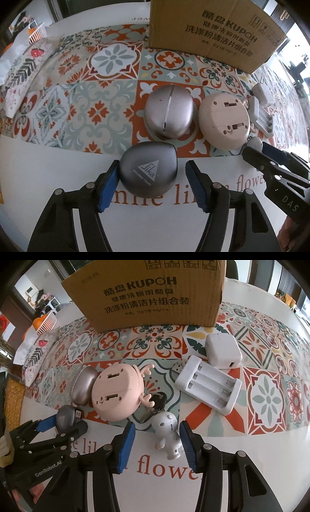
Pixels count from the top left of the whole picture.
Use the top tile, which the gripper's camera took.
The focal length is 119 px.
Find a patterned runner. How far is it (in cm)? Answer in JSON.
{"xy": [108, 97], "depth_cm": 14.1}
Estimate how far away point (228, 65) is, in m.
0.177
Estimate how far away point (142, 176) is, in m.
0.095
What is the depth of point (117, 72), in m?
0.151
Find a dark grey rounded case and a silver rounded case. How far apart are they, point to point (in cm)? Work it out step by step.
Dark grey rounded case: at (148, 171), depth ≈ 9.6 cm
Silver rounded case: at (168, 111), depth ≈ 11.1 cm
Offset across the image ≈ 5.6 cm
Depth offset = 11.1 - 9.6 = 1.5 cm
Total distance = √(offset across the image² + depth offset²) = √(5.6² + 1.5²) = 5.8 cm
